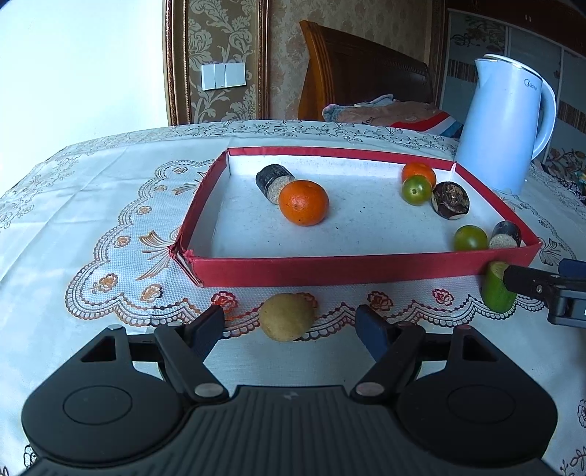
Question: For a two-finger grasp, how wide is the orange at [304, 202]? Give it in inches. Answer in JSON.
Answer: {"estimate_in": 1.7}

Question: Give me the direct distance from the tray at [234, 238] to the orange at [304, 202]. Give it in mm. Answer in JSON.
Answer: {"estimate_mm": 65}

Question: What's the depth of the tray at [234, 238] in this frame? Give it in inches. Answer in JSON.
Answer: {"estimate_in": 8.9}

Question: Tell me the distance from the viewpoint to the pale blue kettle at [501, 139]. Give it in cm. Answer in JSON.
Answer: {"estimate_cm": 32.7}

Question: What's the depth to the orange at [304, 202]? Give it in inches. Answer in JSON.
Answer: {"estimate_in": 8.9}

